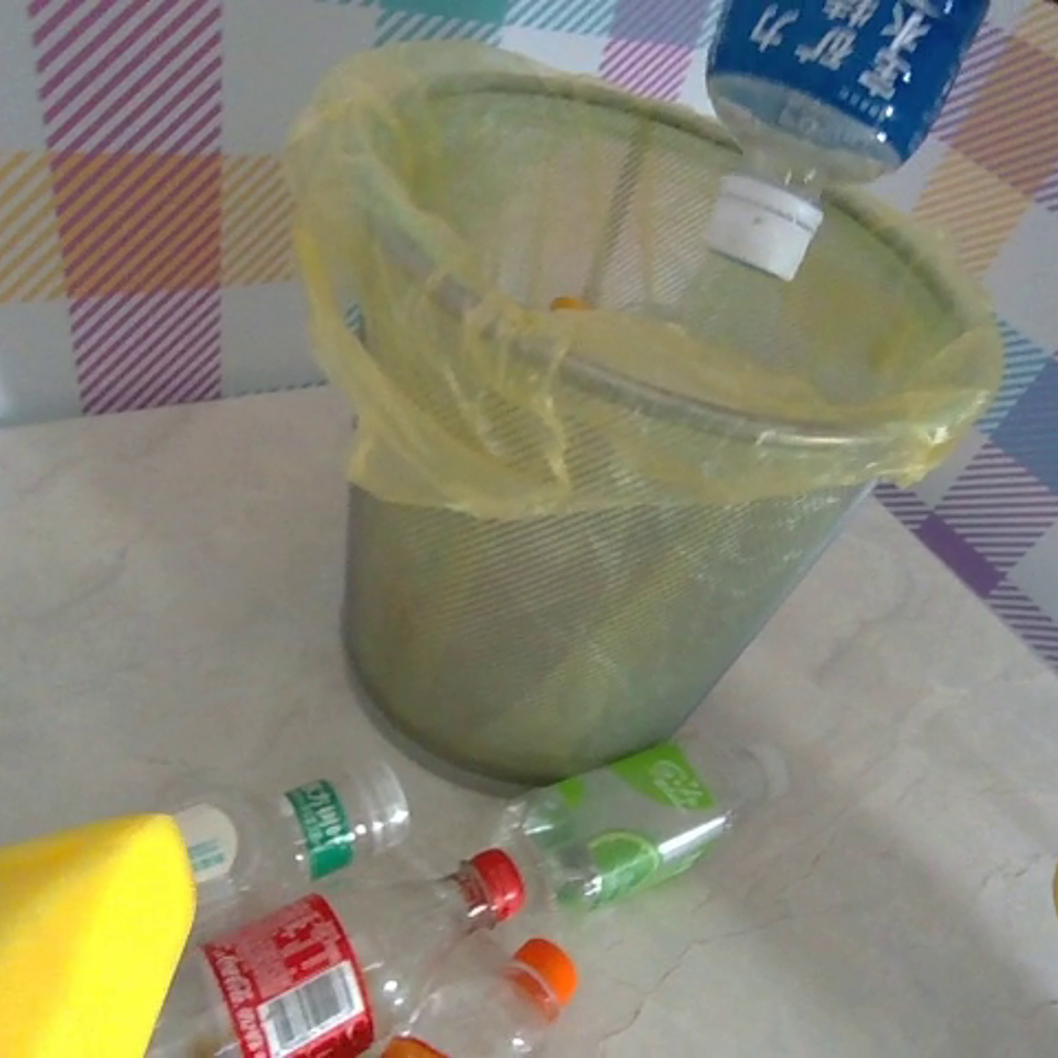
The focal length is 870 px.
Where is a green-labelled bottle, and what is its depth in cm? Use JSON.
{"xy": [629, 818], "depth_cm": 40.2}
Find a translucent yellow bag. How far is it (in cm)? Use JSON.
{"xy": [477, 422], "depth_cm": 27.3}
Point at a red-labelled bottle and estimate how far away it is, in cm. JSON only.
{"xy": [287, 979], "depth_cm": 30.9}
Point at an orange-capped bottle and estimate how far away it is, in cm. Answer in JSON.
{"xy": [545, 966], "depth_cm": 37.0}
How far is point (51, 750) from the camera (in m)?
0.398
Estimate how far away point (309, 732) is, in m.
0.445
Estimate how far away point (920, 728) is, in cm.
58.4
